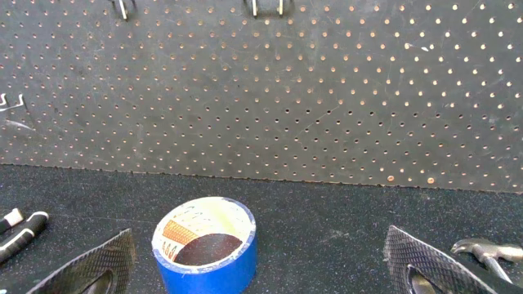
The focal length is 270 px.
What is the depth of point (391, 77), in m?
0.302
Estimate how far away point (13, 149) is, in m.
0.419
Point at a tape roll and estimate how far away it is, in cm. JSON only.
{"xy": [204, 238], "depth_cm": 29.1}
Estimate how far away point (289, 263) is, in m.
0.264
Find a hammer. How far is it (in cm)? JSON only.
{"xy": [487, 251], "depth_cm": 25.9}
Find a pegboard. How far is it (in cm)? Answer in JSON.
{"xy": [356, 92], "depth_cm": 31.3}
